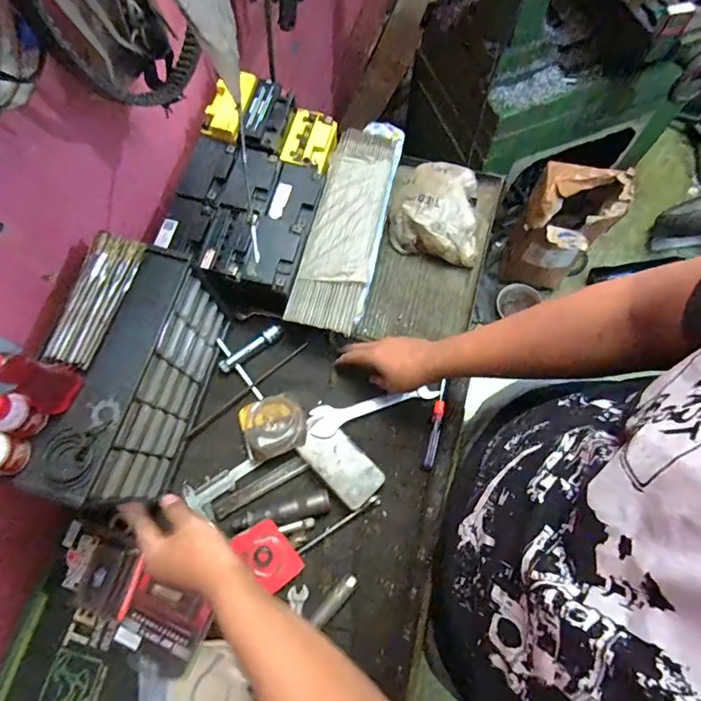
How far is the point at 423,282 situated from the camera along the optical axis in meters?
0.78

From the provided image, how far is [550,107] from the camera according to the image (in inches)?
45.35

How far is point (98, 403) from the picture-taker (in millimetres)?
501

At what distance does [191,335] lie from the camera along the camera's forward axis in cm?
63.7

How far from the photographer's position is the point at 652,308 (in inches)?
15.55

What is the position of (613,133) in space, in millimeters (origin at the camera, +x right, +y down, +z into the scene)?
(740, -611, 1322)

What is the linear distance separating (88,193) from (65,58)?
212 millimetres

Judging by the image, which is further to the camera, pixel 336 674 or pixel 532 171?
pixel 532 171

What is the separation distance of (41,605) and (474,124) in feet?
4.46

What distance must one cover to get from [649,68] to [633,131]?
0.22 m

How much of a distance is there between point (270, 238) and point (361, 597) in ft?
1.69

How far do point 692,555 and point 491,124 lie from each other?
47.25 inches

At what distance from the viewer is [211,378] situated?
2.300 feet

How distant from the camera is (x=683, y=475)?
0.22 m

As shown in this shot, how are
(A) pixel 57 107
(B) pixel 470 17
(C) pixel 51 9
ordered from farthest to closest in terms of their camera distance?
(B) pixel 470 17, (A) pixel 57 107, (C) pixel 51 9

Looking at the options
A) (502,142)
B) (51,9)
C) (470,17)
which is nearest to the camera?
(51,9)

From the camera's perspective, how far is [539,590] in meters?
0.27

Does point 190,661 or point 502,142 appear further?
point 502,142

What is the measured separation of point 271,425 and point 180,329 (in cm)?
18.9

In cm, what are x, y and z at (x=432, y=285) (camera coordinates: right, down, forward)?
(13.4, -10.6, 76.4)

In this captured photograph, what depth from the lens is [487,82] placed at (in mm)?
1171

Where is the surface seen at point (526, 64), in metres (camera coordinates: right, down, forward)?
(0.422, -0.686, 1.127)

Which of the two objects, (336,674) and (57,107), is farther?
(57,107)
